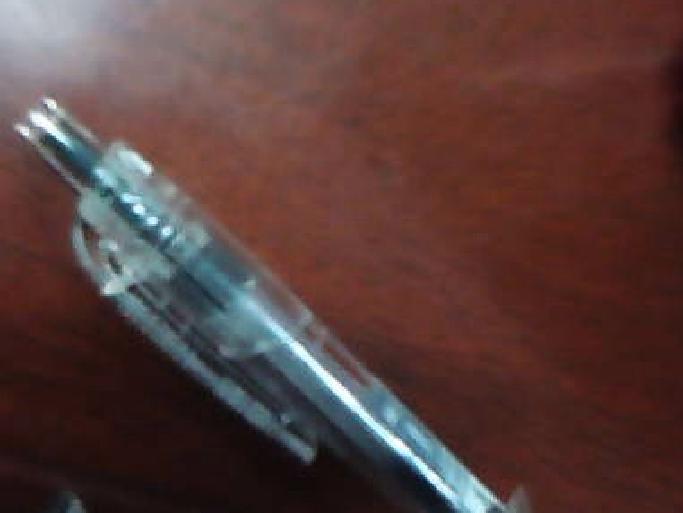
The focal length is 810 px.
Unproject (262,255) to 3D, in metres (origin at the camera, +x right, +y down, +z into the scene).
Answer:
(-0.011, 0.000, 0.116)

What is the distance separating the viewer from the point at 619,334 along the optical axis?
5.24 inches

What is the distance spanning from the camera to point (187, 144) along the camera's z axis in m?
0.111

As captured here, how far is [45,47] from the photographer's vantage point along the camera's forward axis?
105mm

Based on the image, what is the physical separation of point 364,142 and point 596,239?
0.041 metres

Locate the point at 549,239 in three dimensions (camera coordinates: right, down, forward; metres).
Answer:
(0.033, -0.003, 0.127)

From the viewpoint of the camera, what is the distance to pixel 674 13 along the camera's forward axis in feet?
0.414

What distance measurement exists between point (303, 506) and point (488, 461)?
0.101ft

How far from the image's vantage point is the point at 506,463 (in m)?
0.131

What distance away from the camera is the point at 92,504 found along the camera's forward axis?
4.39 inches

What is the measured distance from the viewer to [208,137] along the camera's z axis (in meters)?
0.112

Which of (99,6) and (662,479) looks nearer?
(99,6)

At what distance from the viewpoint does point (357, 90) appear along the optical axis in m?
0.116

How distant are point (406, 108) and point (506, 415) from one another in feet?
0.167

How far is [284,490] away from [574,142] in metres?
0.068

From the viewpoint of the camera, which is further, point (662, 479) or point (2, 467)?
point (662, 479)

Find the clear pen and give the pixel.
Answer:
[257, 332]

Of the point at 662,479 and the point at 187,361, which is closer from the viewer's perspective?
the point at 187,361
